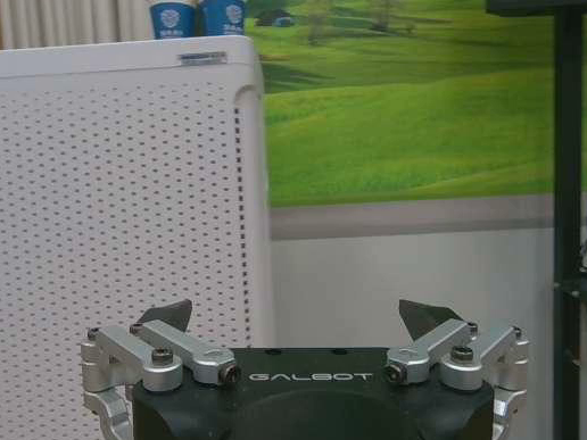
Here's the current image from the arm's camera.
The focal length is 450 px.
(1) Estimate the distance from the camera to the spot at pixel (513,206). Answer in cm. Leave out the unit.
Solution: 112.8
(2) How long would a straight line from the spot at pixel (419,196) to the spot at pixel (513,206) be, in cm? Leave out the unit.
Solution: 23.4
(3) Which would the camera see as farther away: the spot at pixel (151,187) or the spot at pixel (419,196)?
Solution: spot at pixel (419,196)
(4) Check: the spot at pixel (203,217) nearer than 100 centimeters to camera?
Solution: yes
